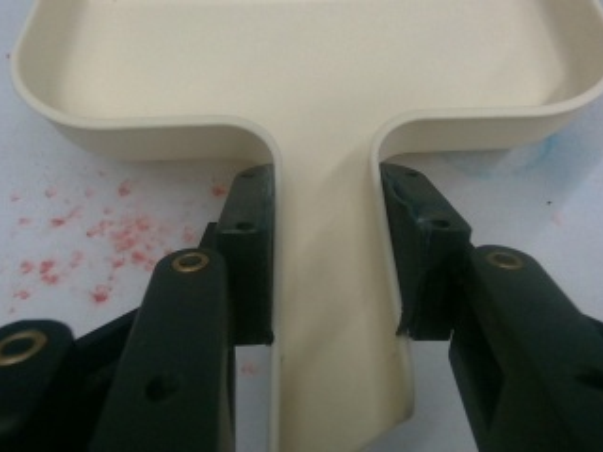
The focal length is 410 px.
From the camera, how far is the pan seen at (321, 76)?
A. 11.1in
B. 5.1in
B
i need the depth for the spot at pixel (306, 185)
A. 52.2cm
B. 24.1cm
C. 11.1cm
C
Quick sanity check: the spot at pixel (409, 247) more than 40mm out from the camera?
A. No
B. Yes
B
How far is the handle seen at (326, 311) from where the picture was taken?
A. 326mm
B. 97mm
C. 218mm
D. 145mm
B
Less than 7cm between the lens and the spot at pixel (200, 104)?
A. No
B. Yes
A
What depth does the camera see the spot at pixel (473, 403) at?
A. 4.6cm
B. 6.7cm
B
